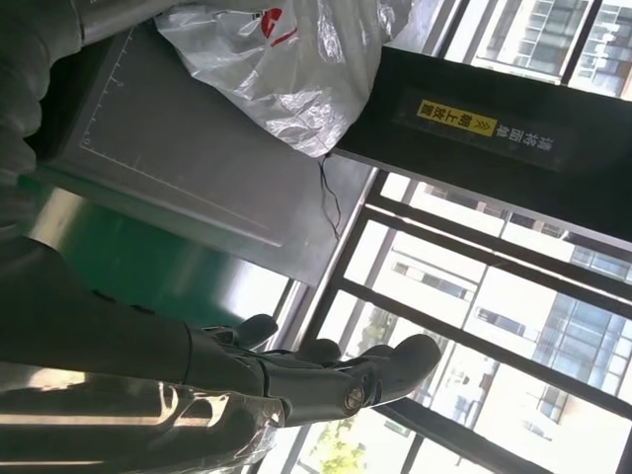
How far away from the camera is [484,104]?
47.0cm

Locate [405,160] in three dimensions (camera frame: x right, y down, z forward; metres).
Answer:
(0.104, -0.088, 0.490)

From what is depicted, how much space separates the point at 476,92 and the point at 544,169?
0.381ft

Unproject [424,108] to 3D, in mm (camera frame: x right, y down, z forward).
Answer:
(126, -150, 493)

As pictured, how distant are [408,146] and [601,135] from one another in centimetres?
19.6

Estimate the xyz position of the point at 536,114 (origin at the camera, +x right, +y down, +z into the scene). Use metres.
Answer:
(0.236, -0.132, 0.448)

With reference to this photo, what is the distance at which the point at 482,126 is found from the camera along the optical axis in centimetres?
46.5

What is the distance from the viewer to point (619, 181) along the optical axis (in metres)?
0.408

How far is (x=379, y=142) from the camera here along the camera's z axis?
1.655ft

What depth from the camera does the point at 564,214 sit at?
0.421m

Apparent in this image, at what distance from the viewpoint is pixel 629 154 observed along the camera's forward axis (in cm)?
40.9

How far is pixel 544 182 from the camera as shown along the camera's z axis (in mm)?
432

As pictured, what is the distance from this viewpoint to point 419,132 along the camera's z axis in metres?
0.489

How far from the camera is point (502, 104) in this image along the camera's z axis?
46.3cm
